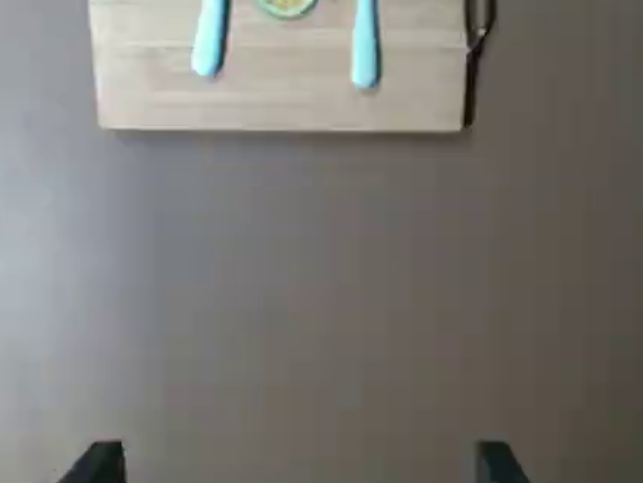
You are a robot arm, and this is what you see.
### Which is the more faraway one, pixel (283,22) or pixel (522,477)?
pixel (283,22)

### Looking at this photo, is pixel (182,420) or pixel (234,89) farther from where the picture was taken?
pixel (182,420)

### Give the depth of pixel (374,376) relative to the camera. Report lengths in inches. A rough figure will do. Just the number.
24

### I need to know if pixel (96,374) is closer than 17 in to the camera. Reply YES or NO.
NO

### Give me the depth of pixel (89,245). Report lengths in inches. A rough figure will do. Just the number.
23

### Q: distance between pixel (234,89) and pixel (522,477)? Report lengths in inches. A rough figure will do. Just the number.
19

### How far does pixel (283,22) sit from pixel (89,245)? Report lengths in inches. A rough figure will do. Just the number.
11

